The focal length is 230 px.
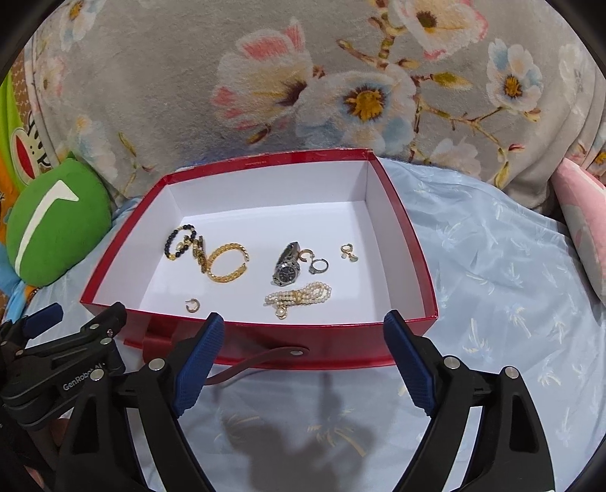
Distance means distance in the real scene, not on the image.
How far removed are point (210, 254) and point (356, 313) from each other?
205 mm

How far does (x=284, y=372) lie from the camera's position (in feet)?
0.646

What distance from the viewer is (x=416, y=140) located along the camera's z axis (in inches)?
14.70

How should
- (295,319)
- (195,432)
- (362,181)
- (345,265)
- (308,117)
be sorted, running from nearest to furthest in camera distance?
(195,432)
(295,319)
(345,265)
(362,181)
(308,117)

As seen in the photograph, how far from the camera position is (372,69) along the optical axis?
0.874 ft

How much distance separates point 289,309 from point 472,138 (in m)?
0.452

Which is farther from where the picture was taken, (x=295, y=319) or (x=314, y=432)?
(x=295, y=319)

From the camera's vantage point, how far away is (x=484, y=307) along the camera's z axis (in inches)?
8.65

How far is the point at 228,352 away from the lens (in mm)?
182

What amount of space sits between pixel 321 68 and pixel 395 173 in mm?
209

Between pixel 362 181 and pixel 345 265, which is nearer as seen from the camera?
pixel 345 265

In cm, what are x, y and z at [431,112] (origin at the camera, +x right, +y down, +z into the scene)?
(22.5, -25.1, 31.5)

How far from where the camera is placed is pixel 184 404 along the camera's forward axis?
0.194ft

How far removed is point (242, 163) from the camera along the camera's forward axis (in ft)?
1.005

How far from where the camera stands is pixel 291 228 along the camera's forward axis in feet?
1.070

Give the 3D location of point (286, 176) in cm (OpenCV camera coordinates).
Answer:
(-2.6, -11.1, 32.3)

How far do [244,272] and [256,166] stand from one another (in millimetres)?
149

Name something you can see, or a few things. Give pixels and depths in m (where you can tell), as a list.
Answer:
- black bead bracelet [177,242]
- silver watch [286,268]: 0.256 m
- gold hoop earring [192,304]
- red strap [261,359]: 0.160 m
- pink pillow [583,235]
- green round cushion [52,226]
